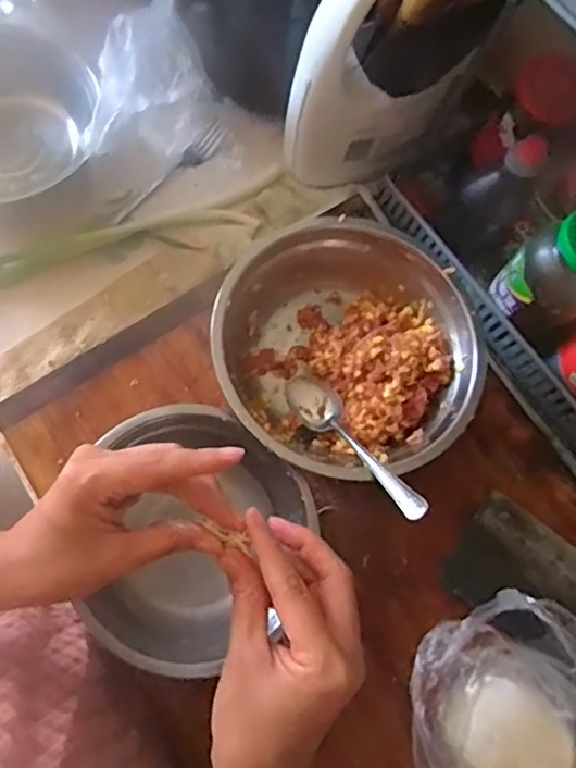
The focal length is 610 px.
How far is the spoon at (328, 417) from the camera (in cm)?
47.8
